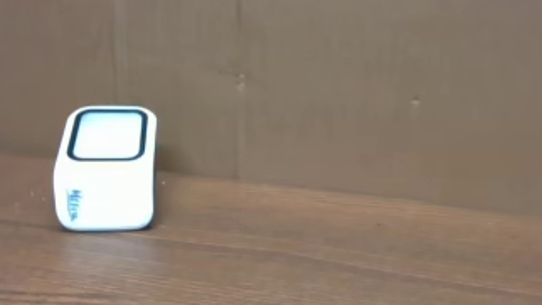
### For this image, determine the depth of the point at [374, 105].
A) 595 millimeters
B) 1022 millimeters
A) 595 millimeters

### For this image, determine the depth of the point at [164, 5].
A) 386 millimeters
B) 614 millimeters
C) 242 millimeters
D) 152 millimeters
B) 614 millimeters

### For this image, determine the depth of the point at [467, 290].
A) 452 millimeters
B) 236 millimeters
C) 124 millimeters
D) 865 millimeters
A) 452 millimeters

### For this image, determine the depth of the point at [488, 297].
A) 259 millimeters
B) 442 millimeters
B) 442 millimeters

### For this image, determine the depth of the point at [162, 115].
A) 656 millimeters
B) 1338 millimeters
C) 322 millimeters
A) 656 millimeters

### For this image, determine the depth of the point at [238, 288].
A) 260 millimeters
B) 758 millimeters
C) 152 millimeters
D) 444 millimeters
D) 444 millimeters

